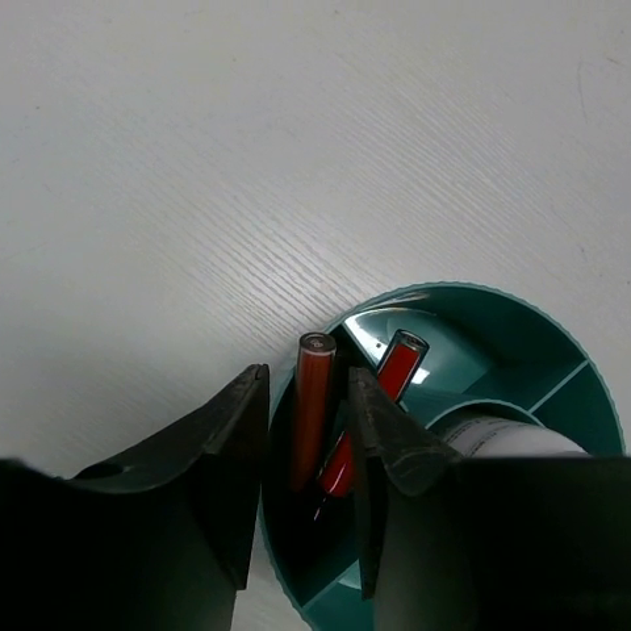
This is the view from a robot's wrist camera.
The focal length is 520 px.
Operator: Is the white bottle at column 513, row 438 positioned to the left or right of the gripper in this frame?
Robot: right
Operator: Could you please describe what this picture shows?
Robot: A dark gripper reaches over a round teal container with compartments, which holds two slim reddish tubes and a white cylindrical item, on a pale surface.
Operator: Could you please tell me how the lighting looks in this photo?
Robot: The lighting is rather dim, with deep shadows around the gripper and inside the container.
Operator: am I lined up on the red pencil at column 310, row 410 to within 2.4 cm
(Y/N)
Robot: N
